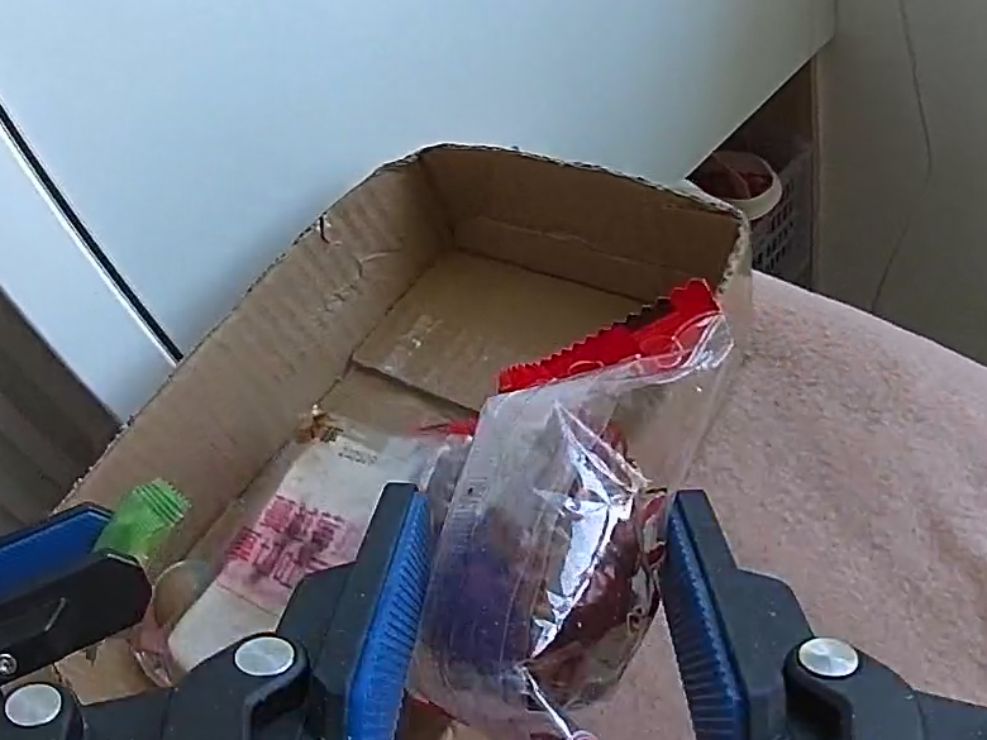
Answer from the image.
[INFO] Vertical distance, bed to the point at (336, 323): 0.8 in
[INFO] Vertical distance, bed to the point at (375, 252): 1.2 in
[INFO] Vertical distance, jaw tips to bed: 5.0 in
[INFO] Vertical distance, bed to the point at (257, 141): 3.5 in
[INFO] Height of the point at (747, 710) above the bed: 6.3 in
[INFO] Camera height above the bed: 9.5 in
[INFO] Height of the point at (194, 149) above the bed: 4.1 in
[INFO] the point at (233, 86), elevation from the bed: 4.7 in
